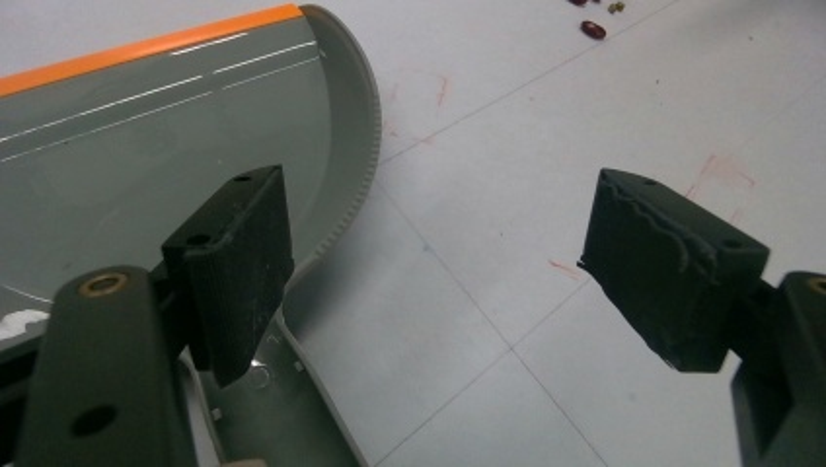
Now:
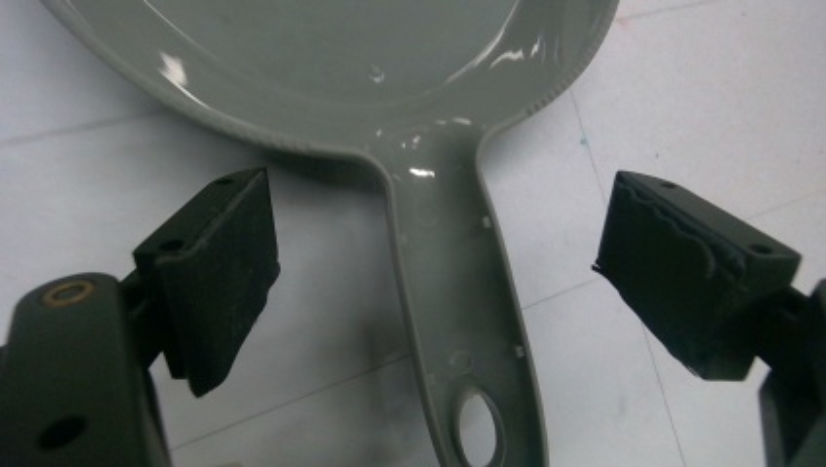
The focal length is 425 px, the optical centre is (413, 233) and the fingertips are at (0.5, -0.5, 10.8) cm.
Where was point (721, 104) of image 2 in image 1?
[544, 170]
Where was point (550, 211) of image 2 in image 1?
[414, 322]
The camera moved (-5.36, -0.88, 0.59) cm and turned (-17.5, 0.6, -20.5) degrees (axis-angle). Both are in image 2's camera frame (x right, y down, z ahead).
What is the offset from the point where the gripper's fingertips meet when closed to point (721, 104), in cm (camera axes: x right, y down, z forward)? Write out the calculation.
Match in image 1: (544, 170)
Lens distortion: small
With the camera's turn undone = (544, 170) rotated by (17.5, -0.6, 20.5) degrees = (588, 86)
Parallax in x = 588 − 721 = -133 px
Pixels from centre = 588 − 413 = 175 px
Depth = (focal length × move right − pixels from centre × move ahead) ÷ parallax = (425 × (-5.36) − 175 × 0.59) ÷ (-133) = (-2278 − 103.25) ÷ (-133) = -2381.25 ÷ (-133) = 17.9 cm
Right of the camera ≈ 13.2 cm
Down from the camera ≈ -5.6 cm
Offset = (right, down, depth) − fingertips = (13.2, -5.6, 17.9) − (0.5, -0.5, 10.8) = (12.7, -5.1, 7.1) cm
Between the fingers? no
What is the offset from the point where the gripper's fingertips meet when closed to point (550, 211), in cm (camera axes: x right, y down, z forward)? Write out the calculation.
Match in image 1: (414, 322)
Lens distortion: small
With the camera's turn undone = (414, 322) rotated by (17.5, -0.6, 20.5) degrees = (402, 188)
Parallax in x = 402 − 550 = -148 px
Pixels from centre = 402 − 413 = -11 px
Depth = (focal length × move right − pixels from centre × move ahead) ÷ parallax = (425 × (-5.36) − (-11) × 0.59) ÷ (-148) = (-2278 − (-6.49)) ÷ (-148) = -2271.51 ÷ (-148) = 15.3 cm
Right of the camera = (x − centre x) × depth ÷ focal length = (550 − 413) × 15.3 ÷ 425 = 4.9 cm
Down from the camera = (y − centre y) × depth ÷ focal length = (211 − 233) × 15.3 ÷ 425 = -0.8 cm
Offset = (right, down, depth) − fingertips = (4.9, -0.8, 15.3) − (0.5, -0.5, 10.8) = (4.4, -0.3, 4.5) cm
Between the fingers? no
